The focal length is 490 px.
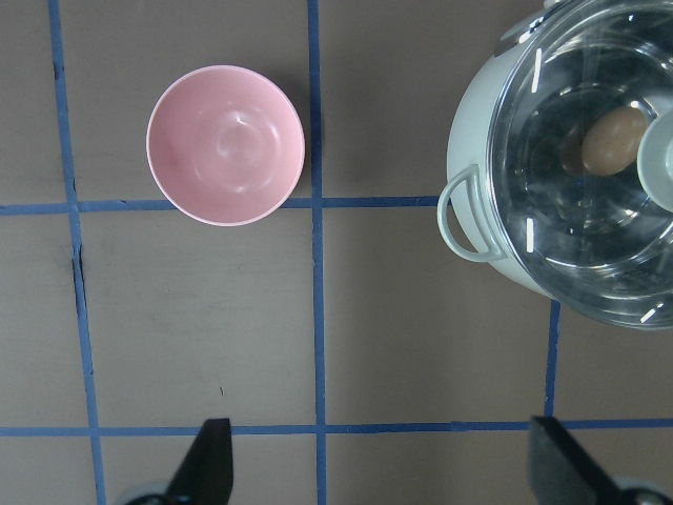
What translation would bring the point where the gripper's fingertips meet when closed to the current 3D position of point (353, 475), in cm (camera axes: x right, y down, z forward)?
(0.2, 18.2, 36.3)

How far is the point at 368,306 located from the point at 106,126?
309 mm

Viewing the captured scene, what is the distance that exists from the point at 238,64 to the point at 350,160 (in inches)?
5.44

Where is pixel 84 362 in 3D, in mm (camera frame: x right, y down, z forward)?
(-266, 115, 505)

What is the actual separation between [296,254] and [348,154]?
0.11 m

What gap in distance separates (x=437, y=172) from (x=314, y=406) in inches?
10.71

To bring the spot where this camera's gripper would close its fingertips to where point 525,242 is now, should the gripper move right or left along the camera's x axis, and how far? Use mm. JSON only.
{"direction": "right", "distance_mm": 123}

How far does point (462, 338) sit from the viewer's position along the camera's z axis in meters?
0.50

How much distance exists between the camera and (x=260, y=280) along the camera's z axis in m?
0.49

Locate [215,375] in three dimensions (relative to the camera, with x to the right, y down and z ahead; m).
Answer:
(-0.131, 0.129, 0.506)

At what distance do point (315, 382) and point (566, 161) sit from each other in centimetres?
32.1

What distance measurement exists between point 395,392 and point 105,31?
1.486ft

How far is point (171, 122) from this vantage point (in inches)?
16.92

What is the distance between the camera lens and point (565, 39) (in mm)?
340

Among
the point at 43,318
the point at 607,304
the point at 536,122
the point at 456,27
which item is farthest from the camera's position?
the point at 43,318

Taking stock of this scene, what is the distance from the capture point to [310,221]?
48.0cm

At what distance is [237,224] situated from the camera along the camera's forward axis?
0.42m

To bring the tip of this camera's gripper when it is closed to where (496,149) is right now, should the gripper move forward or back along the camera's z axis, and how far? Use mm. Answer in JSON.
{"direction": "forward", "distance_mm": 185}

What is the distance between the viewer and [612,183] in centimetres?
42.1

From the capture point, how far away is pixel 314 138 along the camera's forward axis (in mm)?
467

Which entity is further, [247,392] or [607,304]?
[247,392]

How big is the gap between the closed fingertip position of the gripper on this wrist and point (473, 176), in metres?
0.25

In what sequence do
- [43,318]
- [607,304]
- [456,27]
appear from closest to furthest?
1. [607,304]
2. [456,27]
3. [43,318]

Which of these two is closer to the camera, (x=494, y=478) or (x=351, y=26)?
(x=351, y=26)

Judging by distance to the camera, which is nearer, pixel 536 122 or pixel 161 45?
pixel 536 122

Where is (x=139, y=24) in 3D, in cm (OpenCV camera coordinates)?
(-18.8, -21.1, 45.1)

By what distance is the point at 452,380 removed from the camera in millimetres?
506
